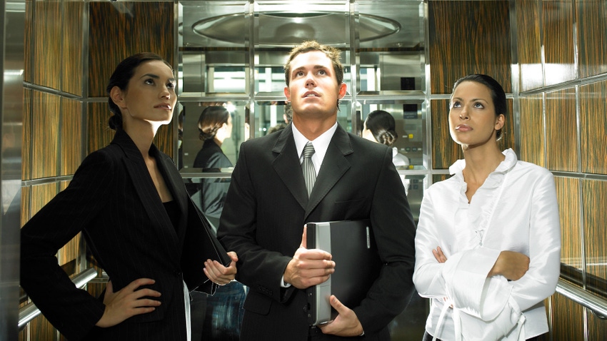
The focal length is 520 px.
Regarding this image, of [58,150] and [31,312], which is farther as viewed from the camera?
[58,150]

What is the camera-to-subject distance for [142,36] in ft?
13.1

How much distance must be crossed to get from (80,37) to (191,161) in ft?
3.95

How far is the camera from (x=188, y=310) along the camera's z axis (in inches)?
84.2

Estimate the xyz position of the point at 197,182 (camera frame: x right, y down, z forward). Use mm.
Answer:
(-811, 90, 4000)

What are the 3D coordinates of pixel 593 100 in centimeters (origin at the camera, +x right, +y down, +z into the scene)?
(156, -37, 281)

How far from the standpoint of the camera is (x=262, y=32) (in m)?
4.02

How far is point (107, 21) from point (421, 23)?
7.88ft

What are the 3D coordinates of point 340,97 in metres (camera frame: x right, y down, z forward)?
(0.16, -0.31, 2.19)

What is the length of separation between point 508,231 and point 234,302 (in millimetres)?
2492

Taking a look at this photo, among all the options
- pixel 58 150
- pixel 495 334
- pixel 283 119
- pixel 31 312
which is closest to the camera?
pixel 495 334

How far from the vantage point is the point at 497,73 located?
401 cm

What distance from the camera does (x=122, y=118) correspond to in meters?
2.19

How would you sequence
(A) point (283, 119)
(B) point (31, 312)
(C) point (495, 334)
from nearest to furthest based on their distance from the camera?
(C) point (495, 334), (B) point (31, 312), (A) point (283, 119)

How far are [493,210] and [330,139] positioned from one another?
676 mm

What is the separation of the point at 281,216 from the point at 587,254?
1942 millimetres

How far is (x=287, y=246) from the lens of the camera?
2.00 m

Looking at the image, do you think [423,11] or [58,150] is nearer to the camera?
[58,150]

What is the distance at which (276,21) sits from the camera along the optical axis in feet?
13.2

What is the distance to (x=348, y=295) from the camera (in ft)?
6.19

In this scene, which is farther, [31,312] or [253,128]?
[253,128]

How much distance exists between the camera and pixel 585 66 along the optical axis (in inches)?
114

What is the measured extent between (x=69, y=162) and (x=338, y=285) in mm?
2561
